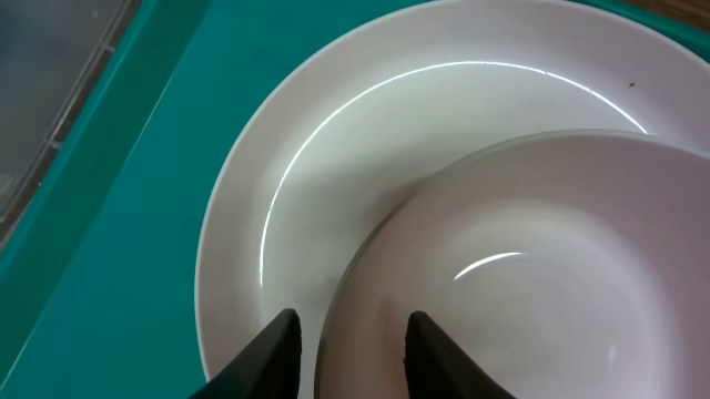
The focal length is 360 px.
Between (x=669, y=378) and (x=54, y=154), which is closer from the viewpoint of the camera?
(x=669, y=378)

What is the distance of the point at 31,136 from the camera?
0.523ft

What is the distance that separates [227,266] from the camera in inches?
4.98

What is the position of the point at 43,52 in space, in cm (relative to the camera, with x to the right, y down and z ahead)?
(-14.0, -6.6, 16.2)

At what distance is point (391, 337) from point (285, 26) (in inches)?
5.14

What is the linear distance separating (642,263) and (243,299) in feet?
0.456

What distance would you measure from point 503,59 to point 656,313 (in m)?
0.103

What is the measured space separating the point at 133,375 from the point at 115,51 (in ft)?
0.431

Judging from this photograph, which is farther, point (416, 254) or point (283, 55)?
point (283, 55)

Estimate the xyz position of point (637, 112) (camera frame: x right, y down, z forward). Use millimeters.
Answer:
(101, -30, 126)

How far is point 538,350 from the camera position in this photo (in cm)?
12.7

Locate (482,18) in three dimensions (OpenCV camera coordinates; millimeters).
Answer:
(46, -64, 128)

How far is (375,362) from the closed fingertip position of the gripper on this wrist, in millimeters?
29

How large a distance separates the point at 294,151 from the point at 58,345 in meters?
0.129

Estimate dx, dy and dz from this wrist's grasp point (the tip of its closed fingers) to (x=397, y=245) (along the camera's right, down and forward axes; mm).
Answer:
(16, -18, 31)

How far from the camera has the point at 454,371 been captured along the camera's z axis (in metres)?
0.062

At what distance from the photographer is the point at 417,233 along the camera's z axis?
4.96 inches

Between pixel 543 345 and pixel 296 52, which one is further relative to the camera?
pixel 296 52

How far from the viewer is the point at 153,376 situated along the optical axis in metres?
0.144

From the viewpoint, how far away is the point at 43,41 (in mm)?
162

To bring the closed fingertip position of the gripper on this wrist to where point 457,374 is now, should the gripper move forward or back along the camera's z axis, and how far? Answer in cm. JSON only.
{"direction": "back", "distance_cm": 3.4}

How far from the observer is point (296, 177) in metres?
0.139

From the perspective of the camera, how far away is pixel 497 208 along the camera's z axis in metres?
0.127

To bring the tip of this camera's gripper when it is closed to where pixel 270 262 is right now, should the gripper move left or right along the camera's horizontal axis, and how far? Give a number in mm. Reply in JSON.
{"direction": "left", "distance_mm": 31}

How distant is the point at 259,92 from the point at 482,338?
130 millimetres
